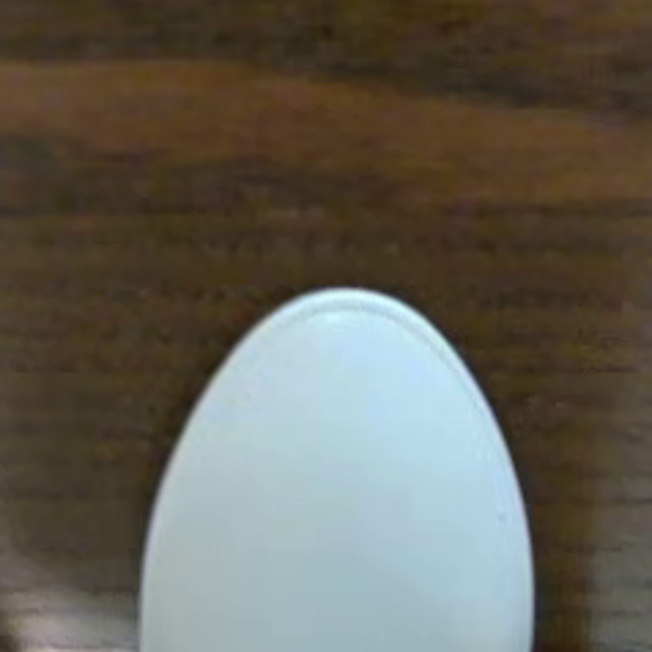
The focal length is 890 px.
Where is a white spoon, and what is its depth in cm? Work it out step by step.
Position in the image: (335, 560)
Endpoints: (143, 605), (532, 605)
Size in the image = 532 - 143 = 389 px
Physical size ~ 3.6 cm
Depth = focal length * physical size / size in the image = 890 * 3.6 / 389 = 8.2 cm
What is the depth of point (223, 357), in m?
0.08
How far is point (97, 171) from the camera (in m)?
0.07
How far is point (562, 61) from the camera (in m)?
0.07
